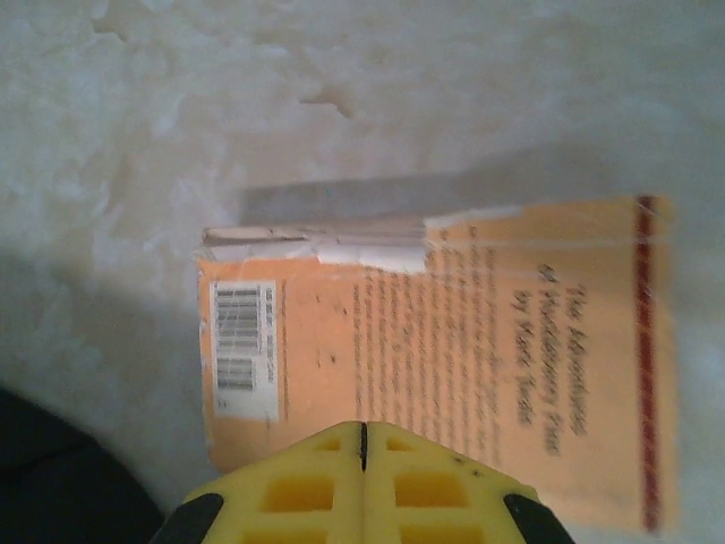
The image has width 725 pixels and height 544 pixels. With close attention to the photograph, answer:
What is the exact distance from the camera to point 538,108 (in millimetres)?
174

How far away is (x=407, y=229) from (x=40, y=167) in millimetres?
249

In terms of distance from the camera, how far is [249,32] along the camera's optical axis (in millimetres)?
226

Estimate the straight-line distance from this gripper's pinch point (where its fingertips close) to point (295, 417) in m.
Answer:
0.091

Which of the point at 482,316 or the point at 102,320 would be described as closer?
the point at 482,316

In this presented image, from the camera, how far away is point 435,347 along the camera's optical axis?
15.8 cm

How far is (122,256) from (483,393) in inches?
7.98

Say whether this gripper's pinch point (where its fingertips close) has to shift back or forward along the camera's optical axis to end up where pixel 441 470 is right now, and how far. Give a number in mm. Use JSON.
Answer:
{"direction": "back", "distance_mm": 23}

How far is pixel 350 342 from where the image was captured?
0.169 m

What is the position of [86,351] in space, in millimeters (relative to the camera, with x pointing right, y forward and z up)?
(-155, 248, -42)

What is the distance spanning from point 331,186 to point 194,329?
10.0 centimetres

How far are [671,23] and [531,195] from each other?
7.7 cm

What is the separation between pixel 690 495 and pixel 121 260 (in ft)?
0.898

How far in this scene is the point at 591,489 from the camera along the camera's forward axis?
0.140 meters

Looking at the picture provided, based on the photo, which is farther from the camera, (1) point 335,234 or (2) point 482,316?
(1) point 335,234

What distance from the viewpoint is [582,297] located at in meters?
0.141

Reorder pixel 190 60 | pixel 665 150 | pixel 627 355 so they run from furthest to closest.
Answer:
1. pixel 190 60
2. pixel 665 150
3. pixel 627 355

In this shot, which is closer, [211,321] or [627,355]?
[627,355]

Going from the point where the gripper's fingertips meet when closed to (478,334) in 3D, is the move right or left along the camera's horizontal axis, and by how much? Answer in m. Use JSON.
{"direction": "right", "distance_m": 0.039}

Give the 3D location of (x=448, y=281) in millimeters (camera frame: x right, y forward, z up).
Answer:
(30, 156, -2)

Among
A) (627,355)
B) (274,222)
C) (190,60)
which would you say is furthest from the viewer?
(190,60)

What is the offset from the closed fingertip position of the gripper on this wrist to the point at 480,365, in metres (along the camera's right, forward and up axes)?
(0.040, 0.059, 0.005)

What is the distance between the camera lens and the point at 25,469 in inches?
7.76

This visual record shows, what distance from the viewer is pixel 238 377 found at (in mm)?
186

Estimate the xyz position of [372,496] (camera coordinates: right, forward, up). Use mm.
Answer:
(1, 64, -32)

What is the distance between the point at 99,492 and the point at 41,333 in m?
0.111

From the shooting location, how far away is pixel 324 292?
17.3 centimetres
